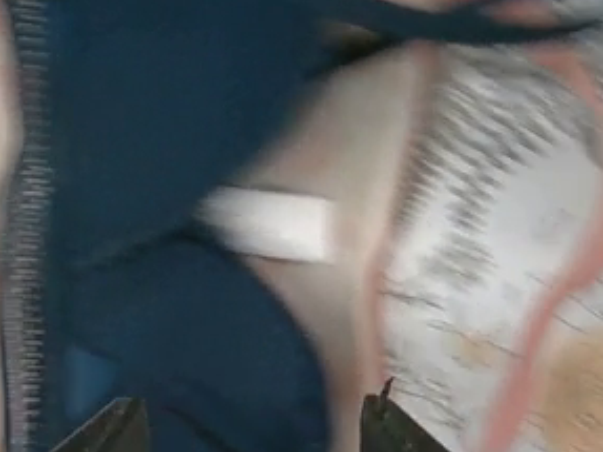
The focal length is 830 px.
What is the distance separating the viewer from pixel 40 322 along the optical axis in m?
0.321

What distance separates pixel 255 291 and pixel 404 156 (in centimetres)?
6.6

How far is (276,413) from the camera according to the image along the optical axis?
26.4 centimetres

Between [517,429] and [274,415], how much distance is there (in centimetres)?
7.9

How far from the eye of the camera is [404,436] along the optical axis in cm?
12.0

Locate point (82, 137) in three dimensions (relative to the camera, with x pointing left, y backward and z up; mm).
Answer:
(78, -296, 31)

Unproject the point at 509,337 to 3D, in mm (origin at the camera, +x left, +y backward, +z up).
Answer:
(-66, -263, -36)

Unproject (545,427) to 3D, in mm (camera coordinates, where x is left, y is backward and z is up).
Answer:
(-77, -259, -64)

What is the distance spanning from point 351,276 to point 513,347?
0.060m

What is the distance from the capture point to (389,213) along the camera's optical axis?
11.06 inches

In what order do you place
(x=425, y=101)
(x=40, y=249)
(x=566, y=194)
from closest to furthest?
1. (x=566, y=194)
2. (x=425, y=101)
3. (x=40, y=249)

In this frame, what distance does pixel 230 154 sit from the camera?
25.3 centimetres

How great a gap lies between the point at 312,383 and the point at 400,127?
8.9cm

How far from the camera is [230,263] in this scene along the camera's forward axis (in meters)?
0.277

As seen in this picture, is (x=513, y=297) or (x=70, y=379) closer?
(x=513, y=297)

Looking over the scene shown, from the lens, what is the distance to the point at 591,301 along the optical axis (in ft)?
0.818

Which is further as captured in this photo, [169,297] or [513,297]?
[169,297]

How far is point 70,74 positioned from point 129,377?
0.112m

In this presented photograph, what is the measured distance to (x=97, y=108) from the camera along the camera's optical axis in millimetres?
292

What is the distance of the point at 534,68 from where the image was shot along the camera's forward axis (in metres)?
0.253

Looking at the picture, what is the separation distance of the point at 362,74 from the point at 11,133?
0.152 metres

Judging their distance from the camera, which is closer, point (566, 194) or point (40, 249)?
point (566, 194)

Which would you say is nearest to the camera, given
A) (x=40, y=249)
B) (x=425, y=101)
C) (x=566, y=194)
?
(x=566, y=194)
